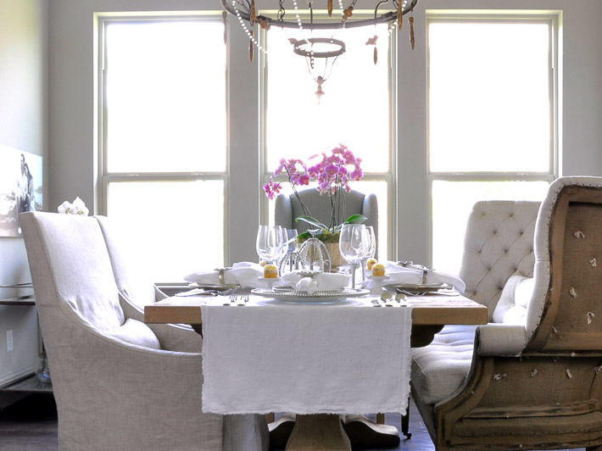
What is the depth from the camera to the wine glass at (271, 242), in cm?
215.2
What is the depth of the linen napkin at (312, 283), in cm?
191.7
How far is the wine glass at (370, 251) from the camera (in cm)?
211.2
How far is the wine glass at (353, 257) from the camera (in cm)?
205.3
